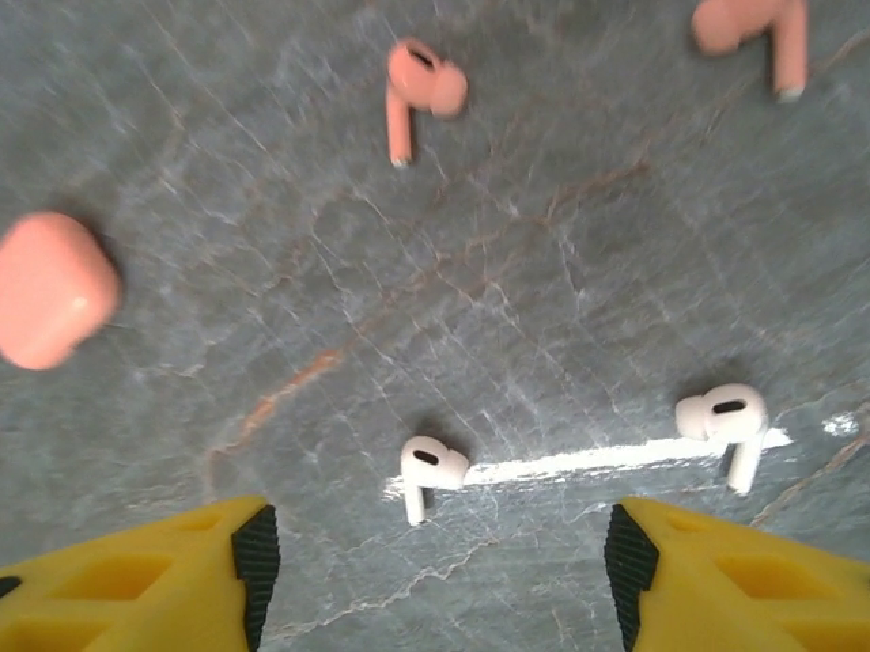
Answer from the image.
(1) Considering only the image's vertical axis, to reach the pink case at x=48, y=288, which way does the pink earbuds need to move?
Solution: down
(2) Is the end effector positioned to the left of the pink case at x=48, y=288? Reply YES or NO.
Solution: NO
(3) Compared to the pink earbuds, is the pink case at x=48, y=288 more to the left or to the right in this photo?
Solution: left
